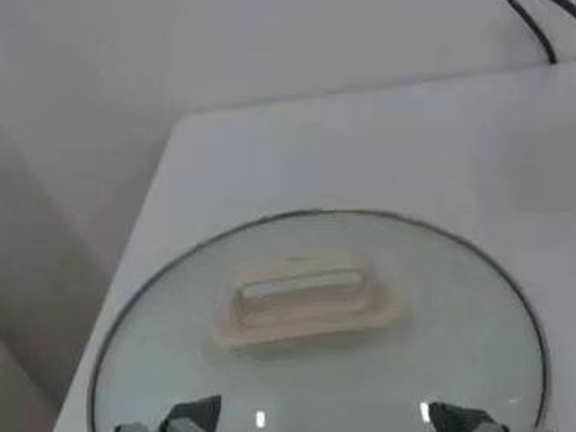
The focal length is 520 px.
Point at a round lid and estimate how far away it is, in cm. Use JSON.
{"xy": [322, 391], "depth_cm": 29.9}
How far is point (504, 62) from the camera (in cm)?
61.6
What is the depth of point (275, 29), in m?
0.58
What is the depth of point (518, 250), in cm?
37.6
